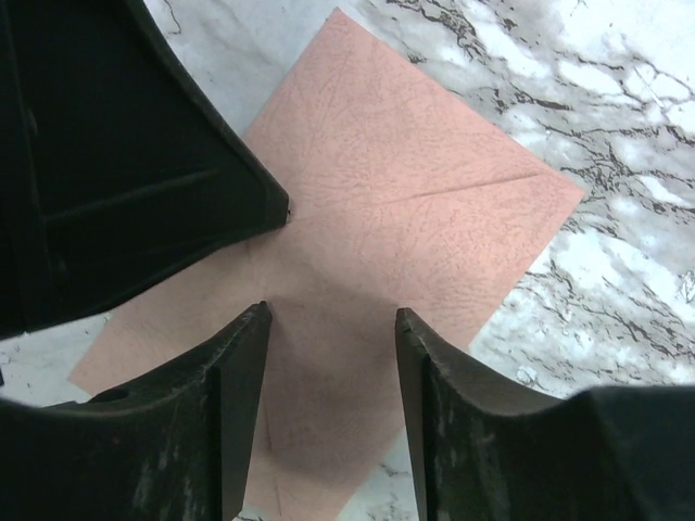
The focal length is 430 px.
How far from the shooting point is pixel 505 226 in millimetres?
154

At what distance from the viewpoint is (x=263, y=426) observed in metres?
0.156

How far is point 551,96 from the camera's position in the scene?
0.152 metres

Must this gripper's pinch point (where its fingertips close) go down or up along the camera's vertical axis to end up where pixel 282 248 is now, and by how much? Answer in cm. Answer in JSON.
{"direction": "up", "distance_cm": 2.5}

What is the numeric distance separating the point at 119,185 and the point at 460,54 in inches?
4.78

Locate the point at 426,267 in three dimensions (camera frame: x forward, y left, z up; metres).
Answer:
(0.154, -0.027, -0.001)

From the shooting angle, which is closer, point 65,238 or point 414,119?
point 65,238

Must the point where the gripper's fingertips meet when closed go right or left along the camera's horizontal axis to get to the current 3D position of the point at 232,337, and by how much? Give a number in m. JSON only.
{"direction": "left", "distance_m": 0.026}

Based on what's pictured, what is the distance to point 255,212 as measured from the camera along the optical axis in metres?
0.132

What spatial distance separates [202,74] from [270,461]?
5.62 inches

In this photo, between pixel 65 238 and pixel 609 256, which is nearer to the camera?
pixel 65 238

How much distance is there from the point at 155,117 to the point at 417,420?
93 mm

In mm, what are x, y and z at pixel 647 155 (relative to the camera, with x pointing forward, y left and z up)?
(153, -108, 39)

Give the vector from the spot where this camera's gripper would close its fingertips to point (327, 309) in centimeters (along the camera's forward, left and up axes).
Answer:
(0.4, 0.3, 0.3)

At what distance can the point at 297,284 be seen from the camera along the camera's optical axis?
0.153m

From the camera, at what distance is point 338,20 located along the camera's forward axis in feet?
0.490

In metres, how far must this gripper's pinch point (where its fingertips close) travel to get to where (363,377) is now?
0.025

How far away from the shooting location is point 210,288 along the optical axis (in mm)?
153

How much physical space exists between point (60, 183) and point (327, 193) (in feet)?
0.278

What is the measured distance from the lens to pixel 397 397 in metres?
0.156

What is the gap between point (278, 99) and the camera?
5.89 inches

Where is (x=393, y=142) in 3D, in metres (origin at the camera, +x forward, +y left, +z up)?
(0.151, -0.015, 0.043)

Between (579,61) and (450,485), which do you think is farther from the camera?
(579,61)

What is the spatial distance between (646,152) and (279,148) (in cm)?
13.3
